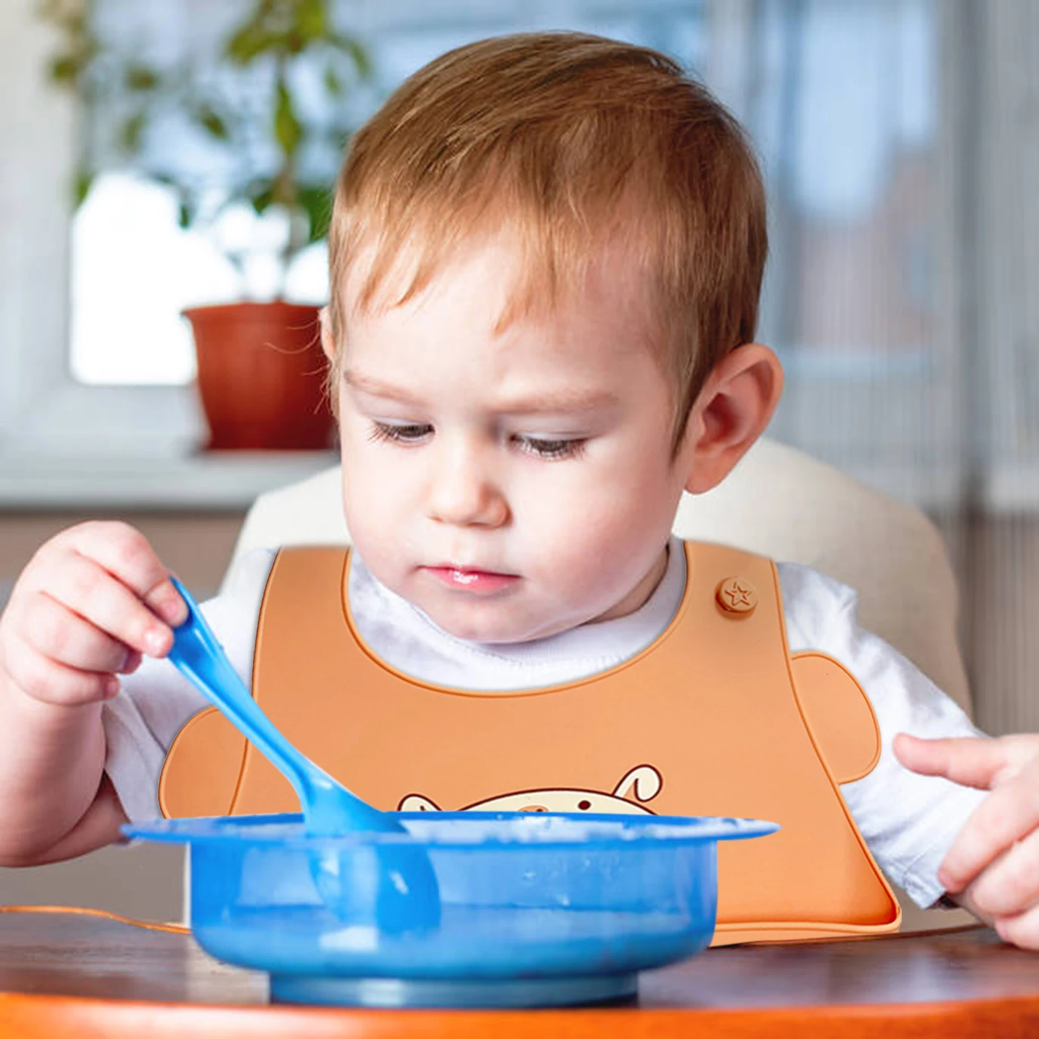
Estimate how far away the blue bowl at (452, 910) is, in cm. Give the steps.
Opposite edges: (143, 824), (760, 837)
Physical size ≈ 16.9 cm
Size in the image = √((760 - 143)² + (837 - 824)²) = 617 px
Focal length ≈ 3140 px
Distance = focal length × physical size / size in the image = 3140 × 16.9 / 617 = 86.0 cm
